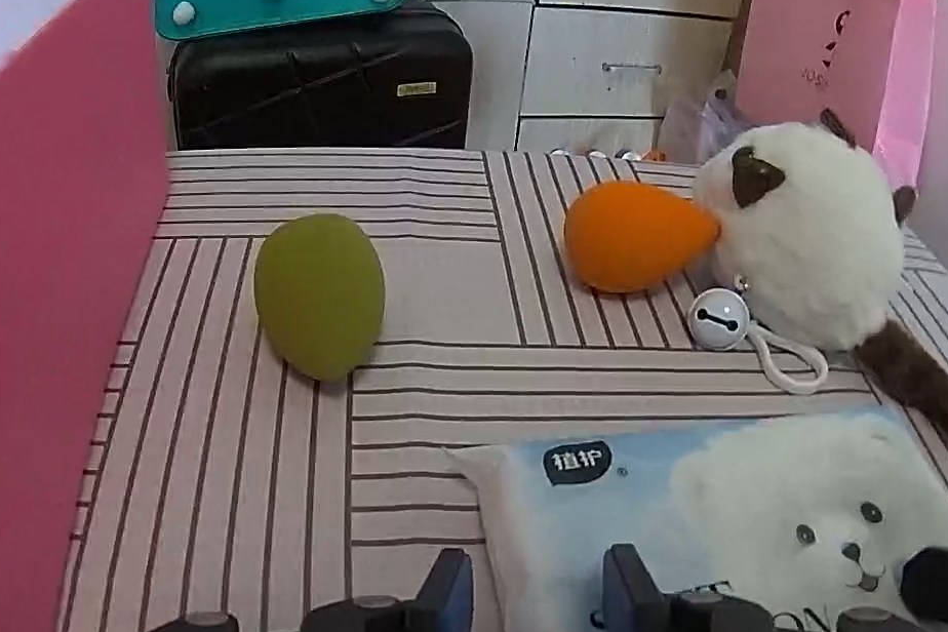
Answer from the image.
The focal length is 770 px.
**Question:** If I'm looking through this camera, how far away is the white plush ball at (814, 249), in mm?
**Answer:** The white plush ball at (814, 249) sits about 233 mm away.

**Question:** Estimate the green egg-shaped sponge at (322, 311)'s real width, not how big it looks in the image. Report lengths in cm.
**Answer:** Approximately 4 cm.

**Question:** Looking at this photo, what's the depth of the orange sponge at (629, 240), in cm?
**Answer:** I'd say 25 cm.

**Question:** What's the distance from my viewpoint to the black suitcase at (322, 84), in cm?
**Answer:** Depth: 76 cm.

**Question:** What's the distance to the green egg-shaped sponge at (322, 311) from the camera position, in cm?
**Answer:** Depth: 20 cm.

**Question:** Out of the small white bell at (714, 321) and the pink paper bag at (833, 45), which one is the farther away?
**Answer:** Farther: the pink paper bag

